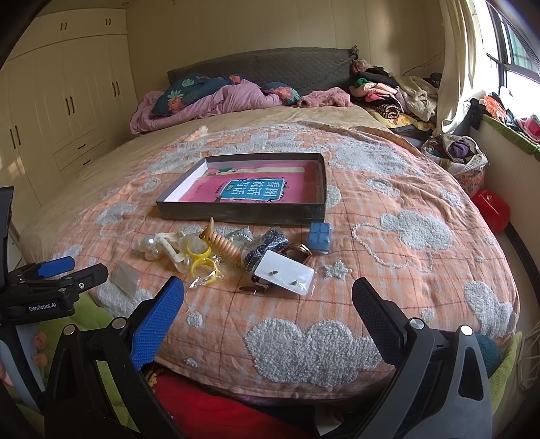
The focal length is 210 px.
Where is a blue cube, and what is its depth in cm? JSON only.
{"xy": [319, 236], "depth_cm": 27.8}
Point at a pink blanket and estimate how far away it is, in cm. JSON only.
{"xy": [209, 97], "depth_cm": 141.1}
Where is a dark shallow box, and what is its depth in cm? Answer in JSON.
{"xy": [243, 214], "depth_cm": 32.6}
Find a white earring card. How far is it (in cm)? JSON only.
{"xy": [285, 272], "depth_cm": 23.3}
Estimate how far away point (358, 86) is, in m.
1.414
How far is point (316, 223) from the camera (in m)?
0.298
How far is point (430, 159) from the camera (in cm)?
47.0
